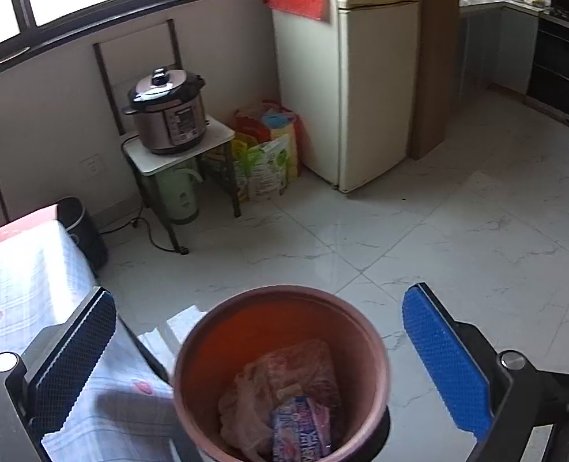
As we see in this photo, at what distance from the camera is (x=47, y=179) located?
1.270 m

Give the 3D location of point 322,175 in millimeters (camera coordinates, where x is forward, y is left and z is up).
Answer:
(1698, -185, 264)

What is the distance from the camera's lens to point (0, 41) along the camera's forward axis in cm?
91.7

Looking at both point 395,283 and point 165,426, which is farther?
point 395,283

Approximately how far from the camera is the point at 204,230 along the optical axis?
1.534 meters

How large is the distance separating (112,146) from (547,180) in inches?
90.48

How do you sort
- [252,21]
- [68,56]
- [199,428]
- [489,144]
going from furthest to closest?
[489,144] → [252,21] → [68,56] → [199,428]

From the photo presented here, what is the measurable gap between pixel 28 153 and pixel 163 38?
0.750 m

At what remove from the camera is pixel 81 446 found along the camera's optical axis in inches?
10.33

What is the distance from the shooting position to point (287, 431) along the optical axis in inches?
18.24

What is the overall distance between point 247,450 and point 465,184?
164.6 cm

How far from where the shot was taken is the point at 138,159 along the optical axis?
1222 mm

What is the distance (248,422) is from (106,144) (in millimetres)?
1336

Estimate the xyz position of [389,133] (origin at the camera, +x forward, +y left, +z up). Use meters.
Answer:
(1.568, -0.497, 0.442)

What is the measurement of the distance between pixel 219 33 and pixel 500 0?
214.0 cm

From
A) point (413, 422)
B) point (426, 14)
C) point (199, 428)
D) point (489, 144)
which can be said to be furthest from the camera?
point (489, 144)

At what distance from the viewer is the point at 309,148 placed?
5.442 ft

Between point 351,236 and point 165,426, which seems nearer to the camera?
point 165,426

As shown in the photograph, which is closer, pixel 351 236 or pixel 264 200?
pixel 351 236

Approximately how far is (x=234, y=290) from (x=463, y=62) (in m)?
1.984

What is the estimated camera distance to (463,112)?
7.128 feet

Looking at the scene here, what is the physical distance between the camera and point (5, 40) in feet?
3.003

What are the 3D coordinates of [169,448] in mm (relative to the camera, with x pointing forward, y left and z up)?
(346, 127, -262)
